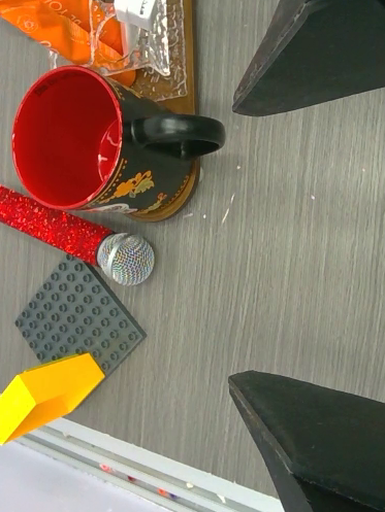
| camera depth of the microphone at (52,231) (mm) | 459 |
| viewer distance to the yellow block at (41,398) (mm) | 392 |
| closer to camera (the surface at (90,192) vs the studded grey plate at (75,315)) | surface at (90,192) |
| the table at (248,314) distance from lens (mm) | 407 |
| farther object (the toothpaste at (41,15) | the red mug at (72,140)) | red mug |
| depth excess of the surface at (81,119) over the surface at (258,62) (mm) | 268 |
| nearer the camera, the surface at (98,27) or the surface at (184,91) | surface at (98,27) |
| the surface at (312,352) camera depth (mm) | 384 |
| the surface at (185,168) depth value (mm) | 378 |
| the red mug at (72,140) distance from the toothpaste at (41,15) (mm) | 109 |
